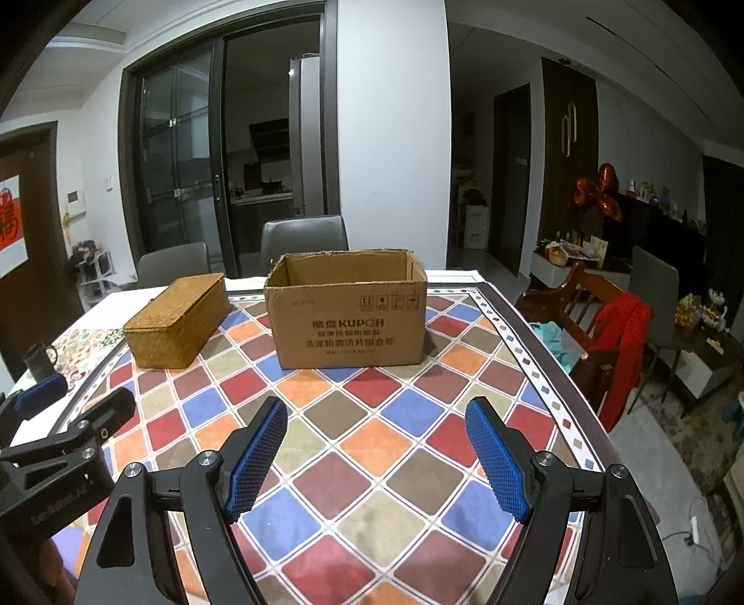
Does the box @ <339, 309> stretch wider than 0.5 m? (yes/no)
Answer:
no
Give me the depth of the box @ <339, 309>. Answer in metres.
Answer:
0.401 m
